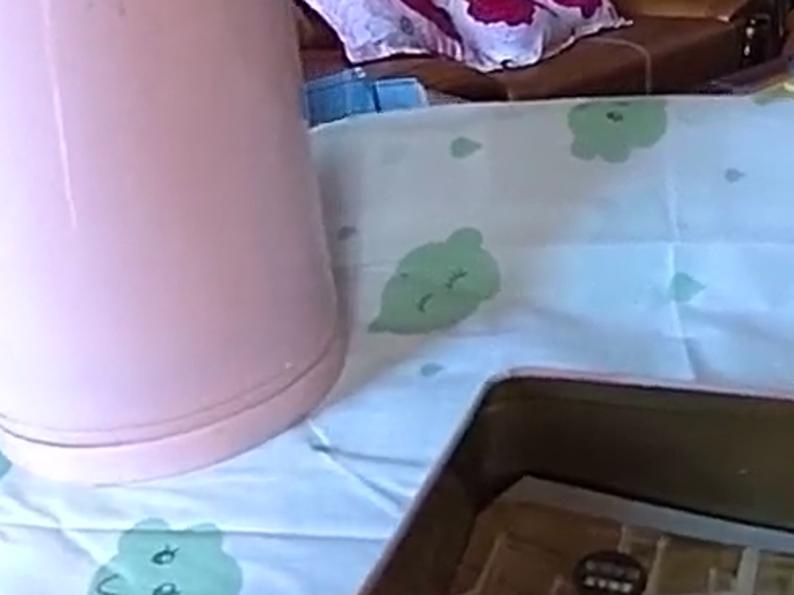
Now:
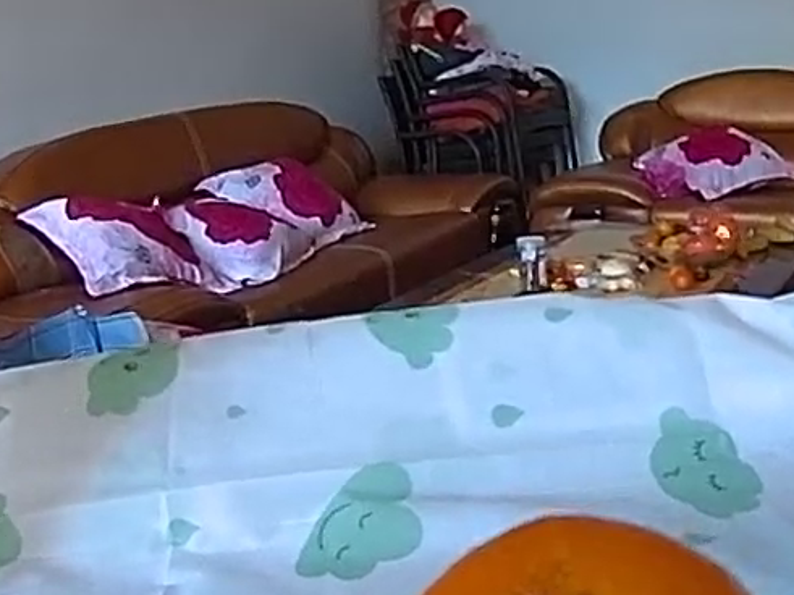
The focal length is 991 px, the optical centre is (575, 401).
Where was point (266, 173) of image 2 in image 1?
out of view
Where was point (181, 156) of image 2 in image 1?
out of view
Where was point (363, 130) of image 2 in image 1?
out of view
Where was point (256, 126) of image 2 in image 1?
out of view
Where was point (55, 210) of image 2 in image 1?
out of view
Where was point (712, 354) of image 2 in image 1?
out of view
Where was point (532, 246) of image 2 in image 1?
out of view
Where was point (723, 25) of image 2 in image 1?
out of view
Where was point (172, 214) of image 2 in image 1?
out of view
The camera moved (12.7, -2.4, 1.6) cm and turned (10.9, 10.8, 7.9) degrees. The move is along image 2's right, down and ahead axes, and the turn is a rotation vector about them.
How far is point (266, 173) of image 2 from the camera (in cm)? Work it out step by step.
Same point in image 1: out of view, so can't triangulate
Depth ~ 297.8 cm
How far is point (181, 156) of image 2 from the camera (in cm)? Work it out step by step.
Same point in image 1: out of view, so can't triangulate
Depth ~ 291.2 cm
